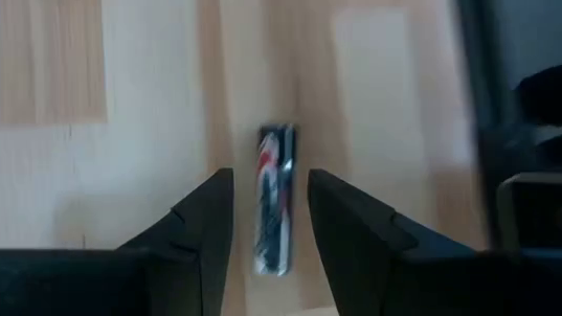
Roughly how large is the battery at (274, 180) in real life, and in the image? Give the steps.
Real size ≈ 5.1 cm
Opposite edges: (271, 274), (277, 124)
Size in pixels = √((277 − 271)² + (274 − 124)²) = 150 px
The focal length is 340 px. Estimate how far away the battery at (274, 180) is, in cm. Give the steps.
Distance = focal length × real size ÷ size in pixels = 340 × 5.1 ÷ 150 = 11.6 cm
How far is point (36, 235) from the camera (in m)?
0.110
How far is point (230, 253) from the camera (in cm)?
11.7
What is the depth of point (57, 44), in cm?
11.8
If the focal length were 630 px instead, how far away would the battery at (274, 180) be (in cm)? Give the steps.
Distance = focal length × real size ÷ size in pixels = 630 × 5.1 ÷ 150 = 21.4 cm
